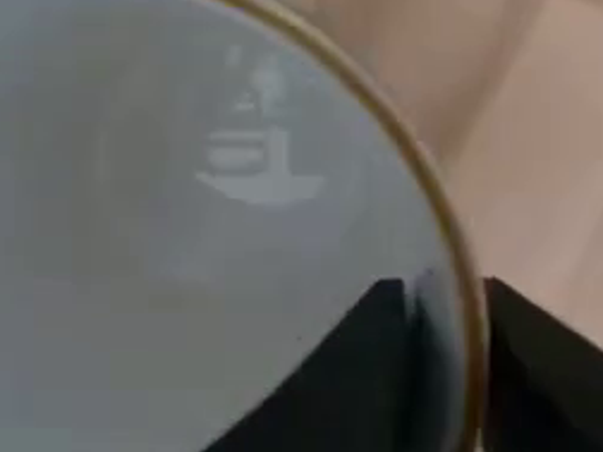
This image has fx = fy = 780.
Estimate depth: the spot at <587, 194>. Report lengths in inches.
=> About 7.6 in.
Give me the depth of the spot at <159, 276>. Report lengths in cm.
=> About 13.9 cm.
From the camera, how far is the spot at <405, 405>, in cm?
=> About 8.9 cm.
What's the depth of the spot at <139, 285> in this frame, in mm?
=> About 139 mm.
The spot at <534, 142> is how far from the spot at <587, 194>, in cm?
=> About 2.0 cm.
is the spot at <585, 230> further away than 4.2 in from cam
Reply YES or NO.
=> YES.
